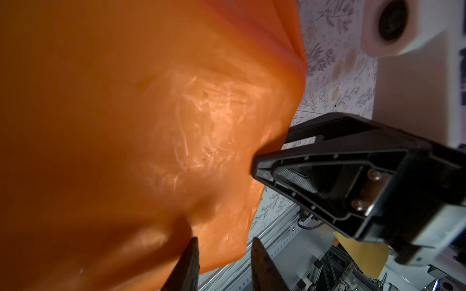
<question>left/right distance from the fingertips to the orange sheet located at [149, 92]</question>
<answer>left by 2.5 centimeters</answer>
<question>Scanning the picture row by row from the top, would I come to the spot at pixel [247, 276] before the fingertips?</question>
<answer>no</answer>
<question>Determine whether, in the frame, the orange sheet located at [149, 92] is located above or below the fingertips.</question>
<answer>above</answer>
